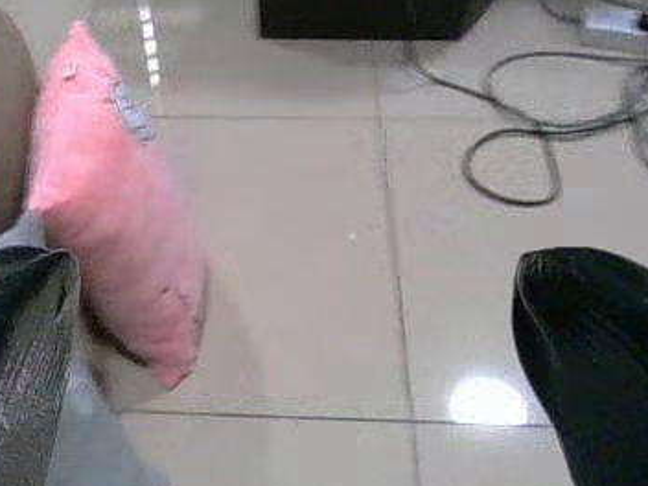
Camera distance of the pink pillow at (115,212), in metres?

0.689 m.

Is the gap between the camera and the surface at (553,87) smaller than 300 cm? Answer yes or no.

yes

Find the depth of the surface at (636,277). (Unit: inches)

3.5 in, roughly.

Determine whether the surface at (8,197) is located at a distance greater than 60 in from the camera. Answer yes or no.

no

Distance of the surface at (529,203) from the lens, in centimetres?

About 107.8 cm from the camera.

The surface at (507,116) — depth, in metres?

About 1.195 m.

